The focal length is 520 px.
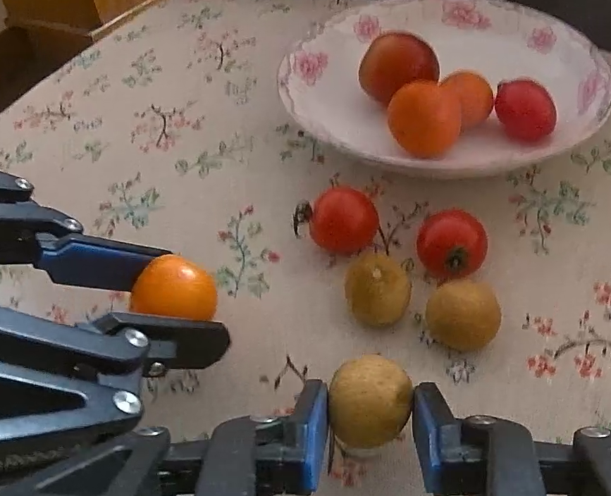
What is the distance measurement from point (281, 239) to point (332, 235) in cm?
3.2

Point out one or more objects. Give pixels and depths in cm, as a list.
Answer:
- plate (504, 164): 20.2 cm
- orange fruit (174, 287): 17.1 cm
- yellow-brown fruit (370, 400): 13.2 cm

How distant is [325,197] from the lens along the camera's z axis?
0.219m

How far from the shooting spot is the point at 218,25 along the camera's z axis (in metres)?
0.405

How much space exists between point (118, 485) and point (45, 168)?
0.294 m

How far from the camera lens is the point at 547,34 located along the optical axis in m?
0.280

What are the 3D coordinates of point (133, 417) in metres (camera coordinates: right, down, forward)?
(-0.040, 0.038, 0.111)

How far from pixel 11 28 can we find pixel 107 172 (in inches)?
41.35

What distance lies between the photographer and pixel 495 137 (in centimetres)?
25.2

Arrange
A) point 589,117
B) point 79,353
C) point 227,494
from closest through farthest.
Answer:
point 227,494, point 79,353, point 589,117

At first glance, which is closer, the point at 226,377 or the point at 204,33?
the point at 226,377

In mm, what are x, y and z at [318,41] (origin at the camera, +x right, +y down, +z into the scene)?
(6, -125, 302)

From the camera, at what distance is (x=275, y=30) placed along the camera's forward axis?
1.248 ft

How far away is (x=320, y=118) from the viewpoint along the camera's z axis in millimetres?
268

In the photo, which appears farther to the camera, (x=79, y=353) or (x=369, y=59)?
(x=369, y=59)

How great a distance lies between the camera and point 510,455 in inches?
3.10

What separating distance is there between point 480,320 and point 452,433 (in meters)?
0.083

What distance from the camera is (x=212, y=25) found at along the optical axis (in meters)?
0.406
